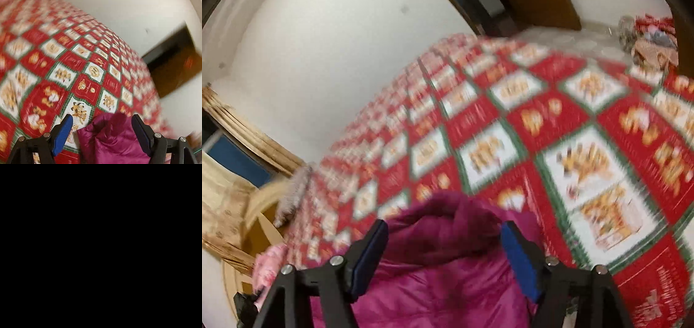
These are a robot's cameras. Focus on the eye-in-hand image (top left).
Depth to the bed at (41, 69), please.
259 mm

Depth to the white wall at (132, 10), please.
1477 mm

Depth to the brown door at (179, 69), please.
1906 mm

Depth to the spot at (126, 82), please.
570 mm

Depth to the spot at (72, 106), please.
266 mm

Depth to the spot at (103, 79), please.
430 mm

